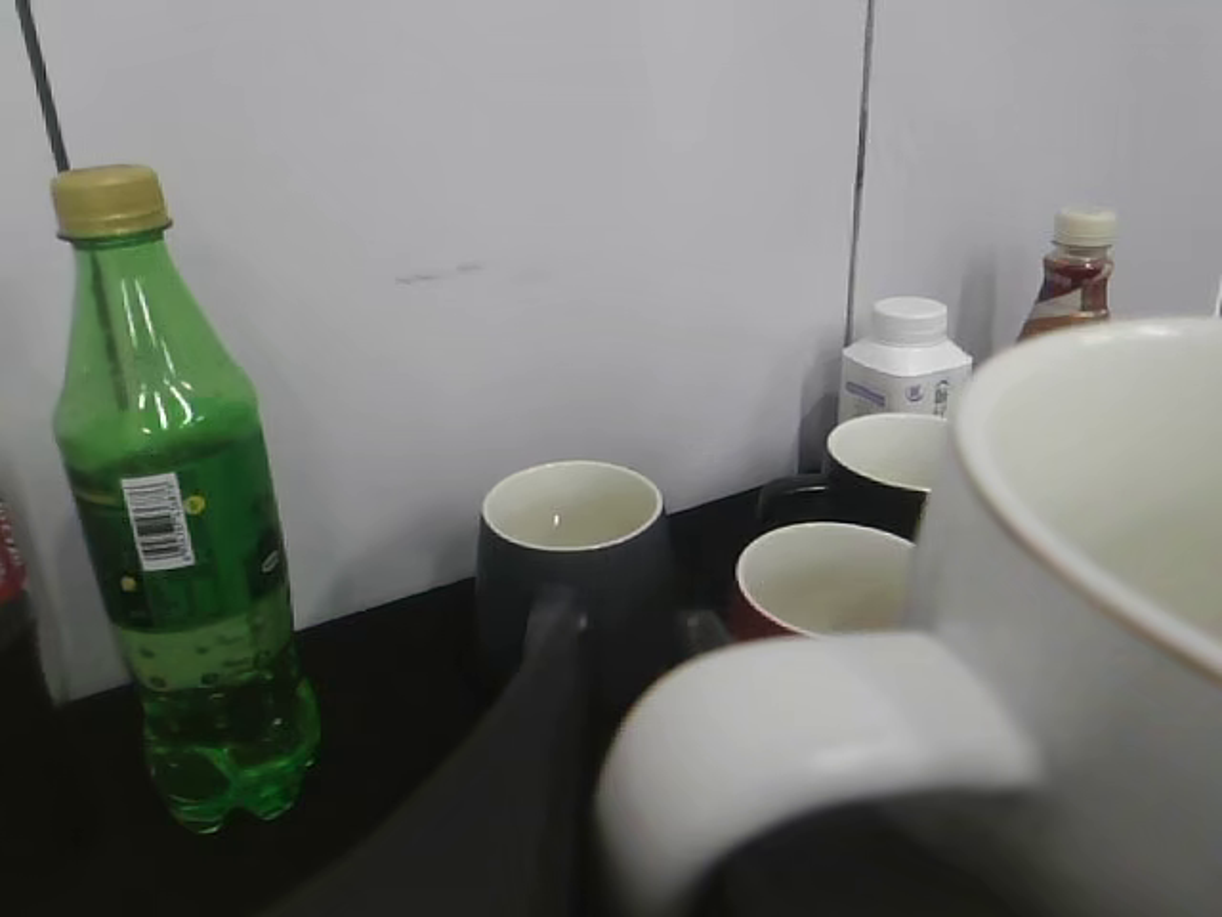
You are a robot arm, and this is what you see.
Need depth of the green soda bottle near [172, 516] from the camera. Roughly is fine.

The camera is separated from the green soda bottle near [172, 516] by 30 cm.

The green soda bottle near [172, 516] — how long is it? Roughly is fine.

The estimate for the length of the green soda bottle near [172, 516] is 23 cm.

